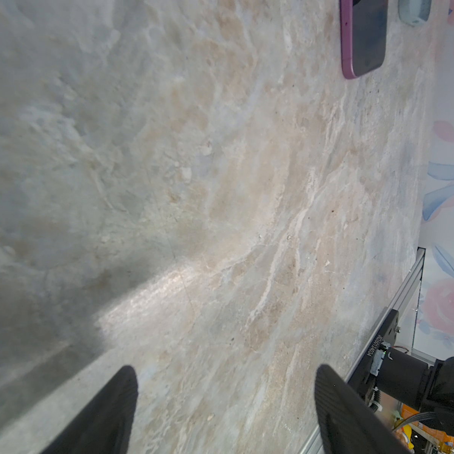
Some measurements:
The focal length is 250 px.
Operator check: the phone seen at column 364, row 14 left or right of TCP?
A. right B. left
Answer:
A.
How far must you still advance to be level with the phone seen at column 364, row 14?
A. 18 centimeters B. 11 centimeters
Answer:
A.
